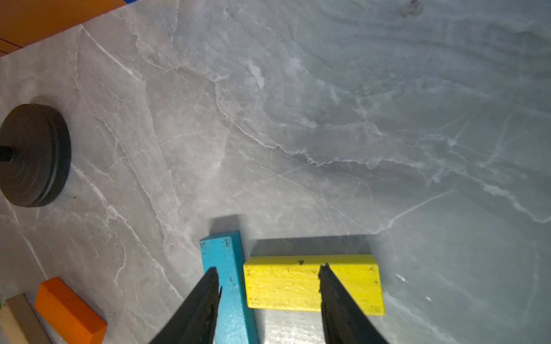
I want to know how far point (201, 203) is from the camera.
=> 17.0 cm
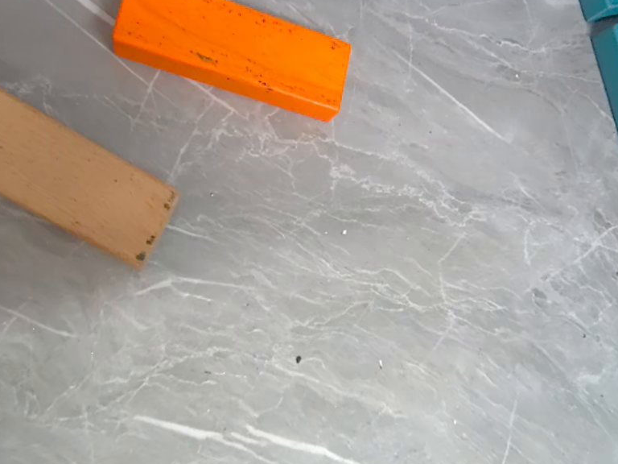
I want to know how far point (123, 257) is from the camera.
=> 18.3 cm
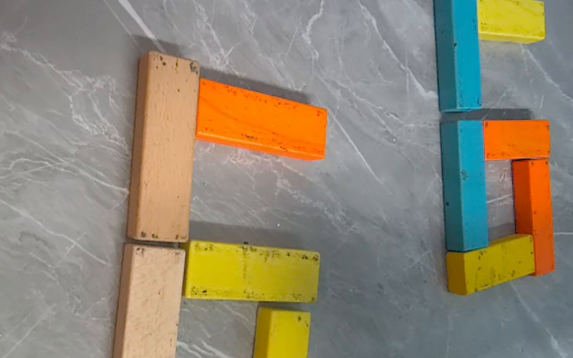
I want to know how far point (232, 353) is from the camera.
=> 27.1 cm
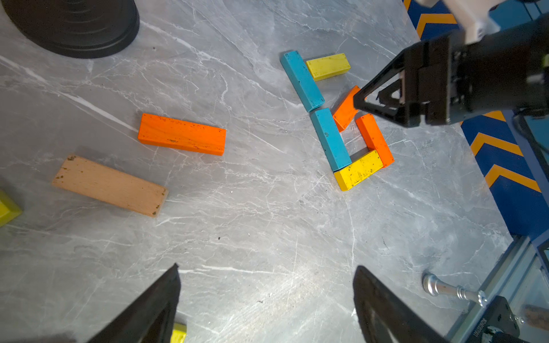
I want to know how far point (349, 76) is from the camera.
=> 35.9 cm
